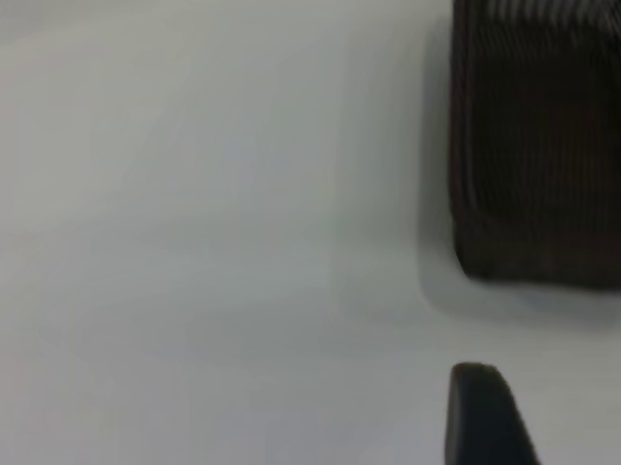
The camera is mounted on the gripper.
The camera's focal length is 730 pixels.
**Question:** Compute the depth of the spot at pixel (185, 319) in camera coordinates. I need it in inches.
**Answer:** 21.4 in

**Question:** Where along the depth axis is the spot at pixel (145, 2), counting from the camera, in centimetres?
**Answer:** 71.8 cm

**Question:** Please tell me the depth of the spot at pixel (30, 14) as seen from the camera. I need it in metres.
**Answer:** 0.712 m

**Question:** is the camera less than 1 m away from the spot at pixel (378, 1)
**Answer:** yes

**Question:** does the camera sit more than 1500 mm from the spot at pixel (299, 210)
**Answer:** no

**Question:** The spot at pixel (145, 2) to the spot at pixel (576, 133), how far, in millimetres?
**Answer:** 421 mm

